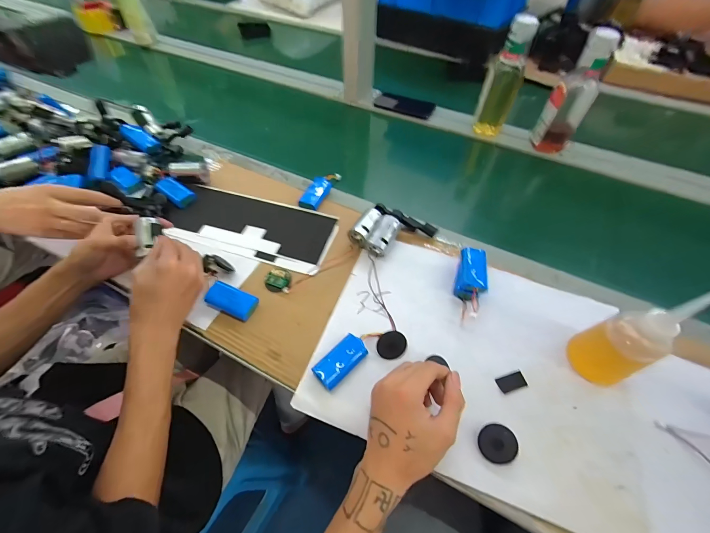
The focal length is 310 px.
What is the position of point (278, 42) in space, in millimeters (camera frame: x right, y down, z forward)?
(-311, -916, 1258)

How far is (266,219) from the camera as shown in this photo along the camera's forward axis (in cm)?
52.7

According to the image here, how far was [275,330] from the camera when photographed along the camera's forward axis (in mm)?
419

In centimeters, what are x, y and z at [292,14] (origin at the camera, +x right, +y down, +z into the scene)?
(-23.3, -93.9, 115.0)

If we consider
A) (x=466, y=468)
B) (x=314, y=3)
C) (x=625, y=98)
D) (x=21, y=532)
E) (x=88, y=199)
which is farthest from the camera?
(x=314, y=3)

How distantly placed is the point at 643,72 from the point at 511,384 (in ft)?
3.70

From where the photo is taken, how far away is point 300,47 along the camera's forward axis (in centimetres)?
128.0

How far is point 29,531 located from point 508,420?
0.41m

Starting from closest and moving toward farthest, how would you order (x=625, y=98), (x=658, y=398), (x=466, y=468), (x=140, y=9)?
(x=466, y=468) < (x=658, y=398) < (x=140, y=9) < (x=625, y=98)

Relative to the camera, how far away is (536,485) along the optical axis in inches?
12.28

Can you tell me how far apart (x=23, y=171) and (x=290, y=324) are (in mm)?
598

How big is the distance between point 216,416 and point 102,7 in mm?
1296

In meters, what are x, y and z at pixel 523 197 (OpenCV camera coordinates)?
(0.429, -0.177, 0.786)

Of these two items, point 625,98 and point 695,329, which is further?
point 625,98

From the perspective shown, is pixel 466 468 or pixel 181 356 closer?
pixel 466 468

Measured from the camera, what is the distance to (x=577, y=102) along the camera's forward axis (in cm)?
61.2

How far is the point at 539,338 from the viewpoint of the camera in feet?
1.31

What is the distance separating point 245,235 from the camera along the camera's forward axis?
504 millimetres

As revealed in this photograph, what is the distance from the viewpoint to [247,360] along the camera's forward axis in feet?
1.30

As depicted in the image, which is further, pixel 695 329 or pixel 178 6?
pixel 178 6

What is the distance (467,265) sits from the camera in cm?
44.3

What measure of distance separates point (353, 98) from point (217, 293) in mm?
583

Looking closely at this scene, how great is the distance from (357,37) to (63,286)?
2.336 ft
